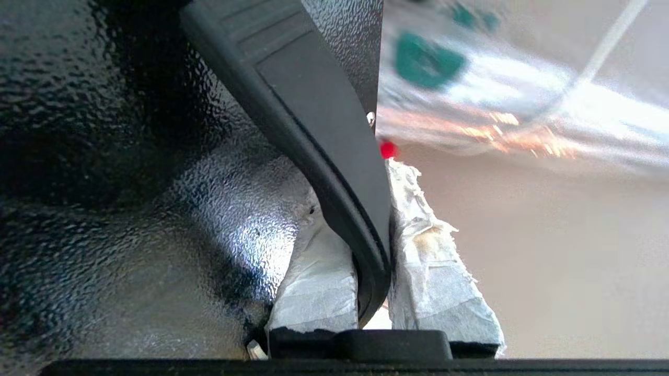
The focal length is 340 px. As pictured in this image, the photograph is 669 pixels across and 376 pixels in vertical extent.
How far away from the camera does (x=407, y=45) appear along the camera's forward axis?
385 mm

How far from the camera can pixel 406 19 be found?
1.282ft
